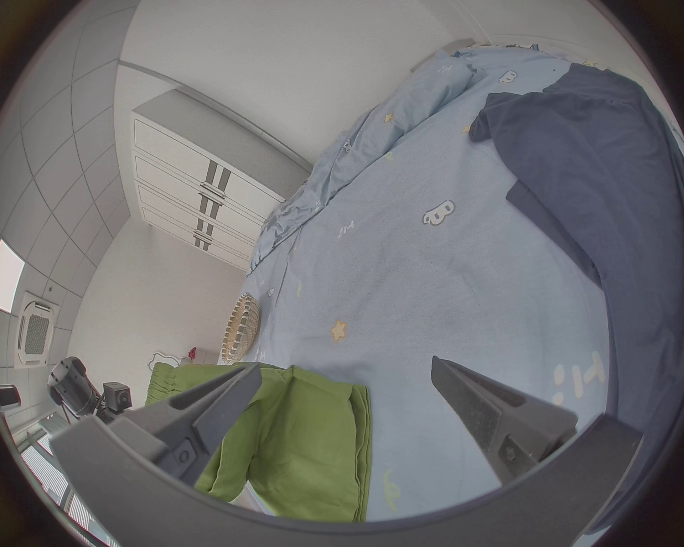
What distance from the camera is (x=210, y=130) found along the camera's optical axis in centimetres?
100.2

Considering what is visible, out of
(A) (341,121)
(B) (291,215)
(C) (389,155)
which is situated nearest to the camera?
(C) (389,155)

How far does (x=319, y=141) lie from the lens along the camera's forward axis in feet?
4.469

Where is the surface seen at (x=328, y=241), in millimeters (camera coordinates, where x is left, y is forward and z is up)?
(34, 477, 84)

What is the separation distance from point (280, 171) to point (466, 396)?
169.2 cm

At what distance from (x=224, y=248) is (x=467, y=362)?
8.108 ft

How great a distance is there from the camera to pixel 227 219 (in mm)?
1581

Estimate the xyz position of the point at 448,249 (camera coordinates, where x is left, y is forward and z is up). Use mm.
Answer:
(-134, 210, 31)

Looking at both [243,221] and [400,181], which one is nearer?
[400,181]

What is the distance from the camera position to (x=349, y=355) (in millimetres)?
260

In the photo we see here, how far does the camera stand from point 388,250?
295 millimetres

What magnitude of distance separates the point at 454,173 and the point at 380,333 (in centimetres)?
27.2

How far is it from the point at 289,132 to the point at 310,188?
3.622 feet

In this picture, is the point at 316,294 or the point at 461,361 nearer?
the point at 461,361

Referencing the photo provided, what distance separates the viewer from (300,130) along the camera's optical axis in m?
1.283

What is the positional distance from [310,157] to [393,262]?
164.3cm

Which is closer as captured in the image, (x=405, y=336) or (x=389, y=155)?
(x=405, y=336)

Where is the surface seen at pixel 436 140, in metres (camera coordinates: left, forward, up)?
(-0.199, 0.307, 0.279)

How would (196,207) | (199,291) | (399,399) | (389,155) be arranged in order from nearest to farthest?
1. (399,399)
2. (389,155)
3. (196,207)
4. (199,291)

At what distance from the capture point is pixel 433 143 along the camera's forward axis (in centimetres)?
31.3

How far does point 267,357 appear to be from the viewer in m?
0.463

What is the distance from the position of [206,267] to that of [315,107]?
261.2 centimetres

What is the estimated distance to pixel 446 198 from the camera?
24.1 centimetres
